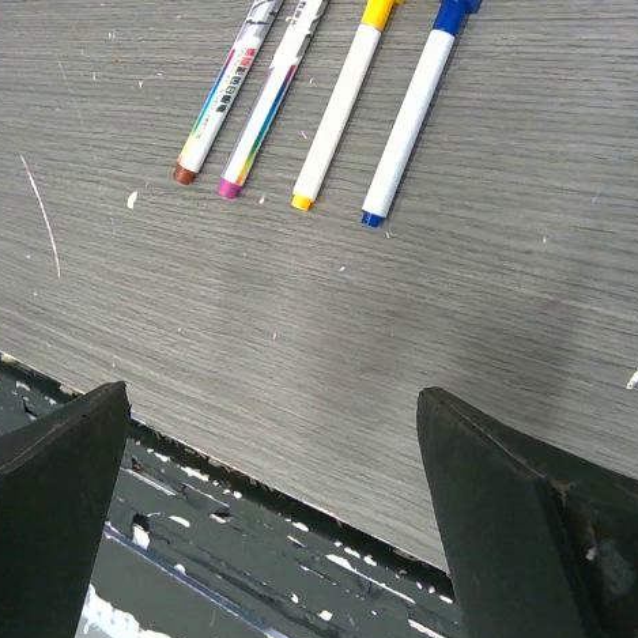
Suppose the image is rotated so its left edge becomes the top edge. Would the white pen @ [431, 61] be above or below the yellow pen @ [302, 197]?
Below

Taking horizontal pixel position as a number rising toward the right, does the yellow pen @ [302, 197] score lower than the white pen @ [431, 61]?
Yes

